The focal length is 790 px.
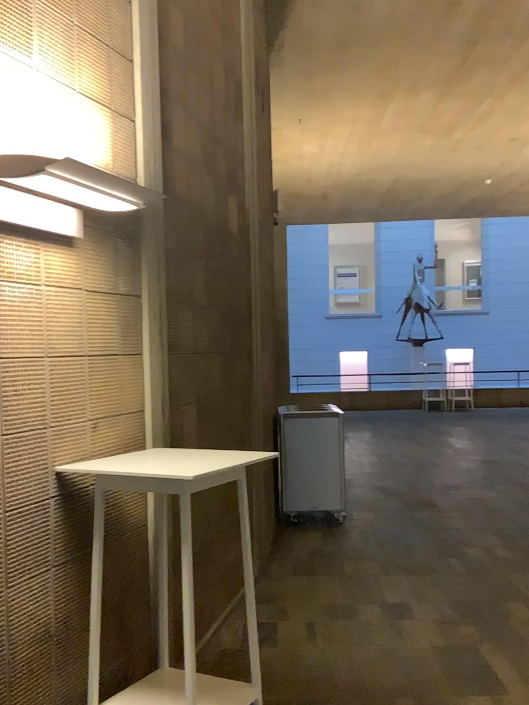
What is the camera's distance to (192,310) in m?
4.28

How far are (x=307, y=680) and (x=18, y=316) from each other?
2198 millimetres

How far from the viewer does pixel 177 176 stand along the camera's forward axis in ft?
13.6

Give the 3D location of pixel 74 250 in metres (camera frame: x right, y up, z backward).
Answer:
(-0.72, 0.38, -2.98)

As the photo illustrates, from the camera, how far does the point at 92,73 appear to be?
312 centimetres

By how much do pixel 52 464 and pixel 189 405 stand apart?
56.2 inches

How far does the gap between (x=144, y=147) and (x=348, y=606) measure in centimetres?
289

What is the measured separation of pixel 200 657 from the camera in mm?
3613

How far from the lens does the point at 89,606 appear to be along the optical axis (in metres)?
2.89

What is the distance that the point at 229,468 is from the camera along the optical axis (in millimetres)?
2881

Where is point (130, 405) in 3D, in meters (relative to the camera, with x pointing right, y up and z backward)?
(-0.59, -0.23, -3.41)

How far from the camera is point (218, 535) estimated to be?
440 cm

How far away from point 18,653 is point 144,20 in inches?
105

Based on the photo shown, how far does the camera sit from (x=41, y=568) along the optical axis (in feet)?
8.98

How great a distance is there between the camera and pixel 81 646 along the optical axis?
9.68ft

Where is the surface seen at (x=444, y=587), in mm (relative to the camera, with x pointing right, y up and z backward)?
(1141, -1492, -4970)
